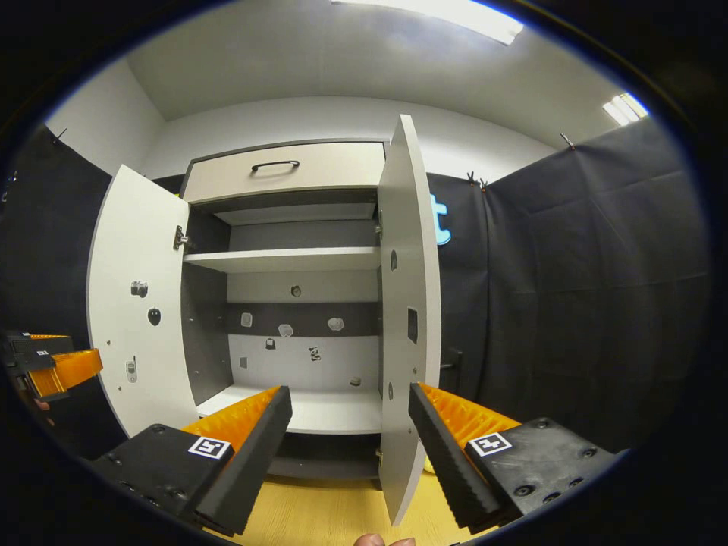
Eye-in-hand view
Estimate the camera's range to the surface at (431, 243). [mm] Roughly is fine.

213 mm.

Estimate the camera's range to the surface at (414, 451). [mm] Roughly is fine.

177 mm.

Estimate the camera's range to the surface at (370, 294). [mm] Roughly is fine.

692 mm.

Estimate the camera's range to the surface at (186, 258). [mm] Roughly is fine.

403 mm.

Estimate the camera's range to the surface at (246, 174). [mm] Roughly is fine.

407 mm.

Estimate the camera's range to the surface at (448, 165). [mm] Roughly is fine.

864 mm.

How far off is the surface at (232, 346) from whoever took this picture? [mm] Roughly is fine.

594 mm.

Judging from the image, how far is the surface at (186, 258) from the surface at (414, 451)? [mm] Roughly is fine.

591 mm.

